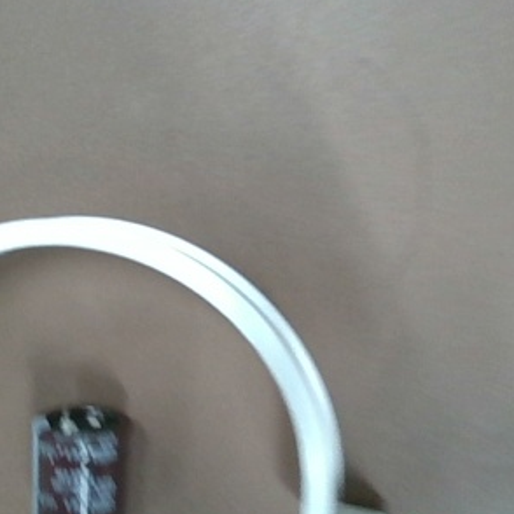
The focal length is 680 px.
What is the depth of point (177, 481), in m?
0.222
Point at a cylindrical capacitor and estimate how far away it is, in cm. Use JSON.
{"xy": [81, 437], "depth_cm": 19.9}
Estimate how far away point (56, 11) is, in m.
0.197
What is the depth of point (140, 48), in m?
0.195
